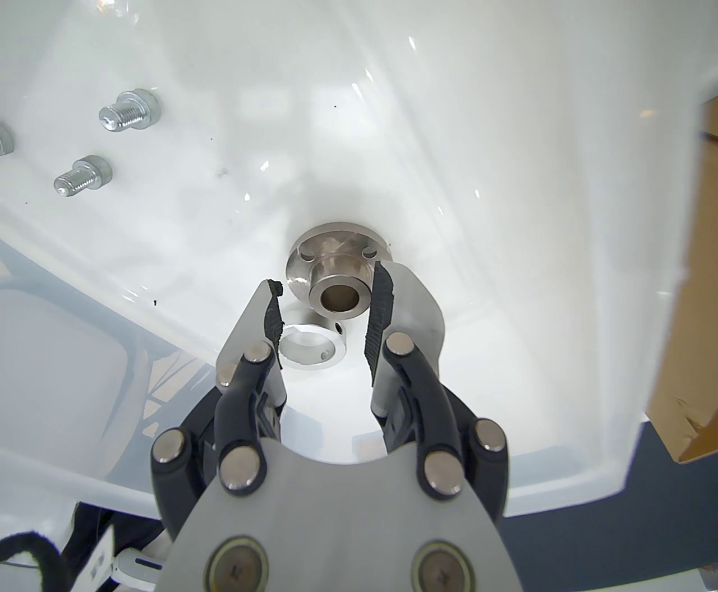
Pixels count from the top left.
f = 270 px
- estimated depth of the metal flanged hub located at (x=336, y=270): 11.9 centimeters
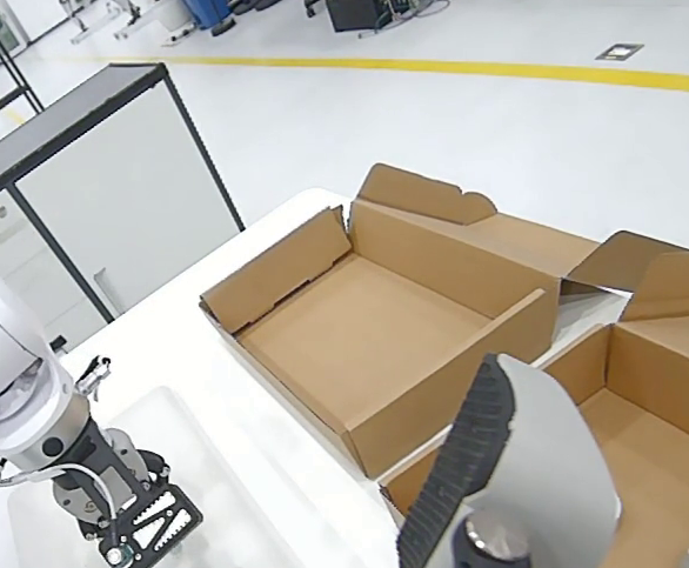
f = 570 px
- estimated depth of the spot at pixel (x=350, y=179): 249.5 centimeters
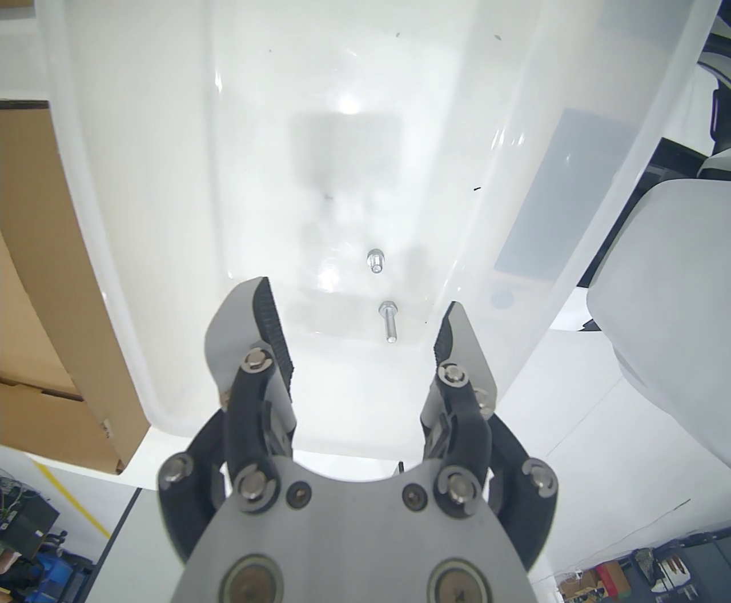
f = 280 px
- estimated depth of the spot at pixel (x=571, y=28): 13.2 centimeters
